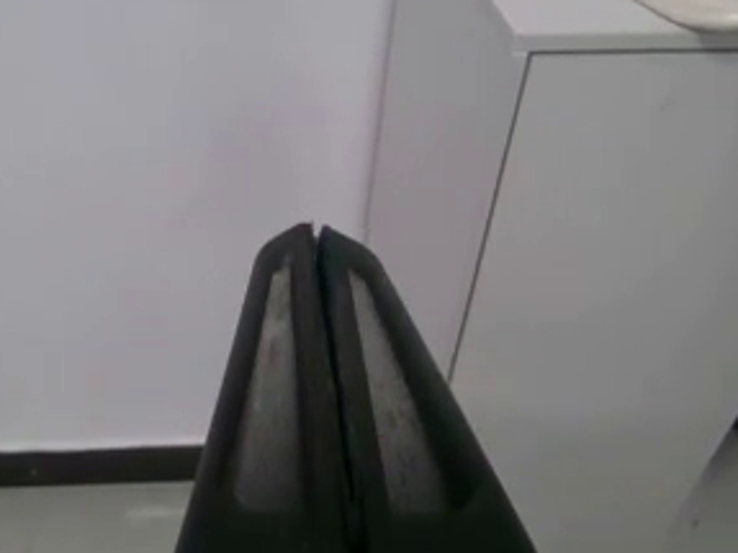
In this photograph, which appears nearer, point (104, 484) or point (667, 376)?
point (667, 376)

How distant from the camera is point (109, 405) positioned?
85.0 centimetres

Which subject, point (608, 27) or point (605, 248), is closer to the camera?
point (608, 27)

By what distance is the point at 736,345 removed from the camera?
58.4 centimetres

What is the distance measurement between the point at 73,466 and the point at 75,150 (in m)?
0.399

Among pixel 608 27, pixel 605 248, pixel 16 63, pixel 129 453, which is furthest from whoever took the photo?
pixel 129 453

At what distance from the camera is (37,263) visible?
2.369ft

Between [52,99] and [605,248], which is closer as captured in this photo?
[605,248]

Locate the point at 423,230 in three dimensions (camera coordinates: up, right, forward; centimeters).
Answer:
(3.1, 3.3, 58.3)

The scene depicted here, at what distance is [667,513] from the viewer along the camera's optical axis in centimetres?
72.0

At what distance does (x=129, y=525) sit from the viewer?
0.895 meters

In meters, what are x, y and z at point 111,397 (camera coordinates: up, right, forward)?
(-0.126, -0.270, 0.846)

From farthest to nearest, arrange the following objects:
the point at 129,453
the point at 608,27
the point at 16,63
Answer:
the point at 129,453
the point at 16,63
the point at 608,27

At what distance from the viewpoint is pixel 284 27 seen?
0.636 m

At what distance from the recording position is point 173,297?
775mm

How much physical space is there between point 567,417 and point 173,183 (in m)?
0.361

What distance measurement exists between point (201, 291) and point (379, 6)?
0.997 ft

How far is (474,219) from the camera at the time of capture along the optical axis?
0.481 m

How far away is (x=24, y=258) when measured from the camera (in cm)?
71.5

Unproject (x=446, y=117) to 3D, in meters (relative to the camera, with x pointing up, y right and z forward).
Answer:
(0.097, 0.043, 0.523)

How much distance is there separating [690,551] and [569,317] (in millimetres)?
440

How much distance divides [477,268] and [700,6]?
6.62 inches

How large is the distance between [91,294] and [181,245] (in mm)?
101
